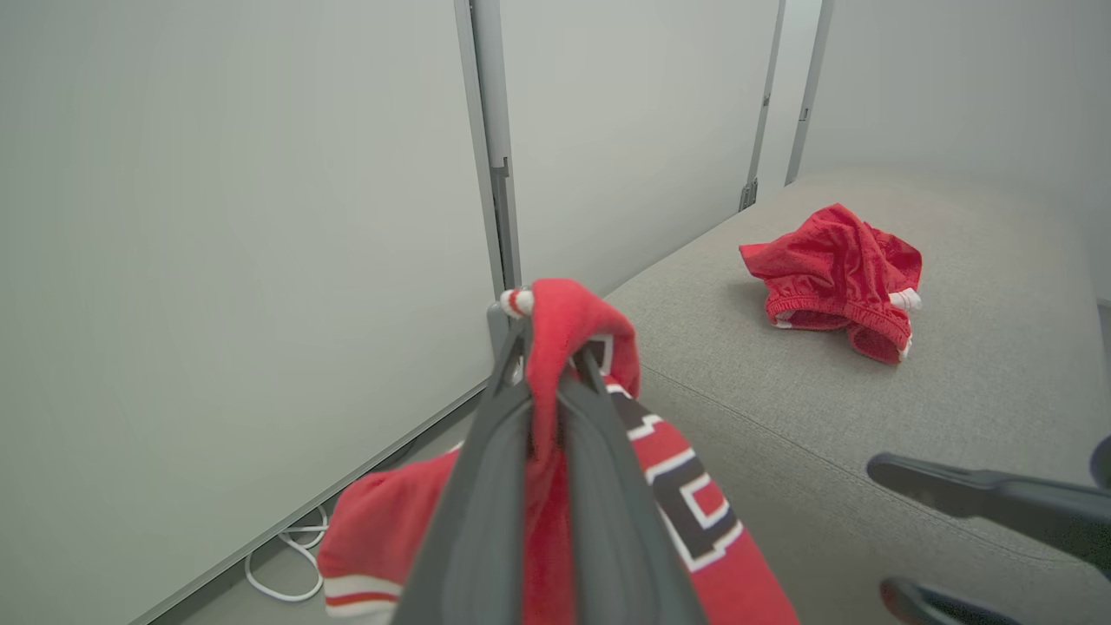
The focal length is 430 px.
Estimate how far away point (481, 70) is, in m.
0.64
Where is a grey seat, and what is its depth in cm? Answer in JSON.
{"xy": [788, 409], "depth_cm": 41.1}
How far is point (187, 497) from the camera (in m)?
0.52
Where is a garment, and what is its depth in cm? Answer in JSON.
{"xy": [838, 270], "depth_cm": 44.5}
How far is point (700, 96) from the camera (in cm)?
109.2
